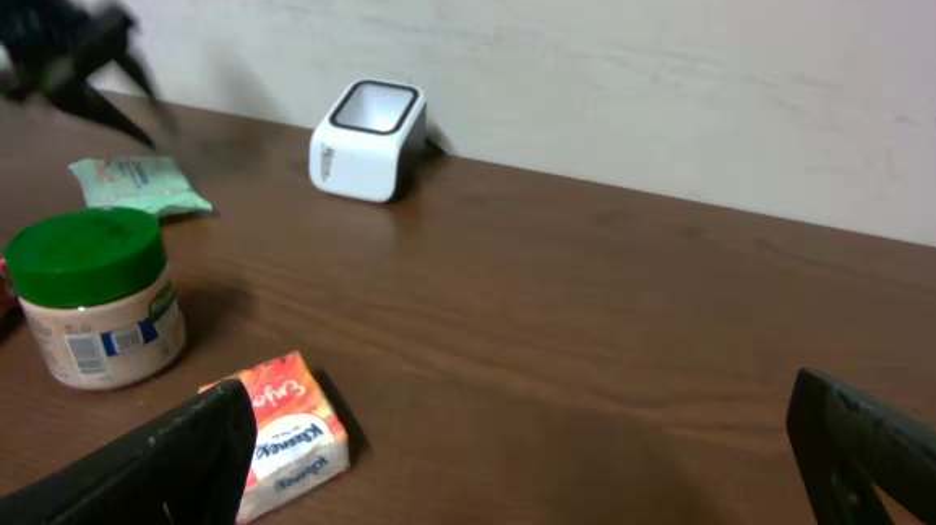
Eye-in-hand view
Along the gripper's own axes, the crinkly orange-and-white packet at <300, 457> is offset from the fingertips by ten centimetres left, twelve centimetres down and ten centimetres forward.
Relative to the jaws, the side-to-side position of the jar at <88, 266> is twenty-one centimetres left.
